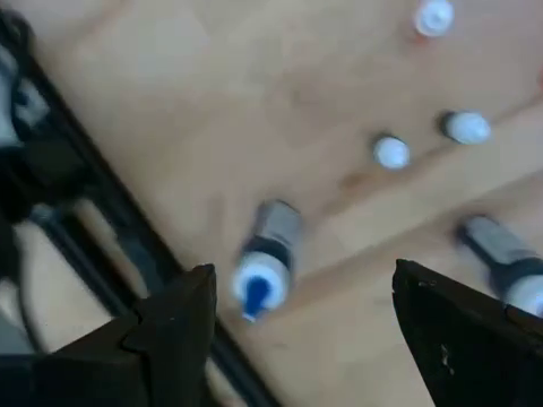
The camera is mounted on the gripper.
> Please estimate the fingertips' distance from the blue-topped bottle at column 265, row 259. Answer in m. Leave out the unit.
0.105
